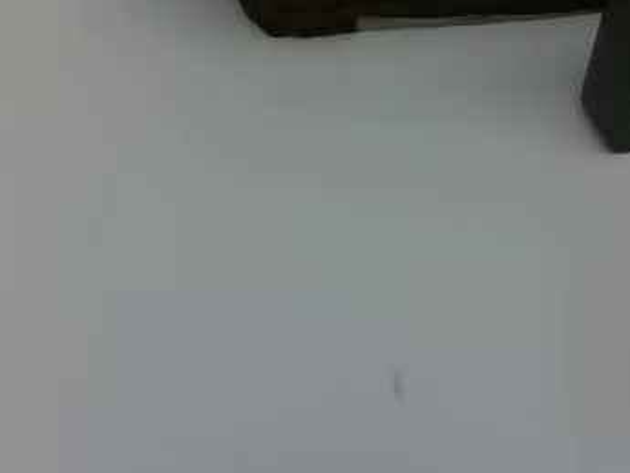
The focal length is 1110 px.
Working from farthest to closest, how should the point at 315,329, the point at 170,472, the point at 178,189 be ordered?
the point at 178,189, the point at 315,329, the point at 170,472

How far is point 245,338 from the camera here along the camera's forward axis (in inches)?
17.64

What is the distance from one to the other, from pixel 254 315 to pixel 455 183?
0.116 metres

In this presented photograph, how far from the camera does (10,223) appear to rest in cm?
48.5

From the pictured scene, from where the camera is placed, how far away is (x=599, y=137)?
52.4 centimetres

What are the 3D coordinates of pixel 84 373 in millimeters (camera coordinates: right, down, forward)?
(-91, 54, 436)

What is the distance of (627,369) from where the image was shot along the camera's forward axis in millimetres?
442

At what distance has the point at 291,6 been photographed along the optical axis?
544 mm

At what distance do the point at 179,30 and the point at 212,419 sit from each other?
229 mm

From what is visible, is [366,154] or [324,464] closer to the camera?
[324,464]

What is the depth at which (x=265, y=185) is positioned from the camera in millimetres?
502

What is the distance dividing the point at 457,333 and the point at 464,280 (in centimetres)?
2.7

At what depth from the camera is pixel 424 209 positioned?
49.5 centimetres

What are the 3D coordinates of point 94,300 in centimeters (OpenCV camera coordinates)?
(-9.2, 2.7, 45.9)

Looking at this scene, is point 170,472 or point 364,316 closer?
point 170,472

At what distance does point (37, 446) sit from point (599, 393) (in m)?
0.217

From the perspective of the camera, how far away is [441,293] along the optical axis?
0.465m

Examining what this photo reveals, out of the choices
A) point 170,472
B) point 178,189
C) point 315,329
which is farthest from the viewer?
point 178,189

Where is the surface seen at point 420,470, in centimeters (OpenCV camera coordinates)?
(3.9, 8.7, 41.2)

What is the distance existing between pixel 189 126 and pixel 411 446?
194 mm

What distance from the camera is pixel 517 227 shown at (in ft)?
1.603

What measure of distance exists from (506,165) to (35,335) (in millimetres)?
223

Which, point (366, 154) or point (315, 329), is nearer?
point (315, 329)
